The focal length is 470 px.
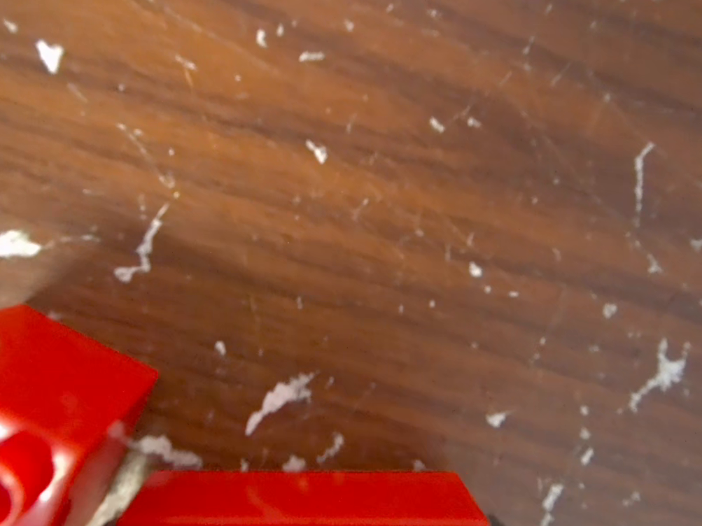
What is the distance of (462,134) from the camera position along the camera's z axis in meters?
0.103

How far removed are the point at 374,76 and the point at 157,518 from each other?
0.087 metres

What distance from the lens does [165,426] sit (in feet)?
0.314

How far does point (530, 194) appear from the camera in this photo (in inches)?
4.18

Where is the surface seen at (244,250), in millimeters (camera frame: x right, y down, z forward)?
(-23, -2, 97)

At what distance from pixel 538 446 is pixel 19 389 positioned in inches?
4.04

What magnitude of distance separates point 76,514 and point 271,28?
0.093 meters

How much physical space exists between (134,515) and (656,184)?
0.390ft

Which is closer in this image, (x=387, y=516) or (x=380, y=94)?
(x=387, y=516)

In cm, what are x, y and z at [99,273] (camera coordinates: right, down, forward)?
(-5.3, 0.2, 9.2)

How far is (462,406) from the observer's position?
0.106 m

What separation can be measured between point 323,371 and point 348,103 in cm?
5.3

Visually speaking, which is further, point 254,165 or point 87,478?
point 254,165

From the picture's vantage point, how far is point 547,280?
4.23 inches

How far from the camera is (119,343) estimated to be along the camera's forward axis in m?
0.094

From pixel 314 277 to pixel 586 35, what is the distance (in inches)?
2.85

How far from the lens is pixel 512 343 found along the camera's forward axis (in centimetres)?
10.7

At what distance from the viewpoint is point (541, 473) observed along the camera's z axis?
109 mm

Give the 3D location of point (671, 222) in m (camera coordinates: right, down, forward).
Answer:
(0.067, -0.008, 0.111)

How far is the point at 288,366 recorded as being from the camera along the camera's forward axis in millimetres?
99

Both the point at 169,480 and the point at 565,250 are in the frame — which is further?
the point at 565,250
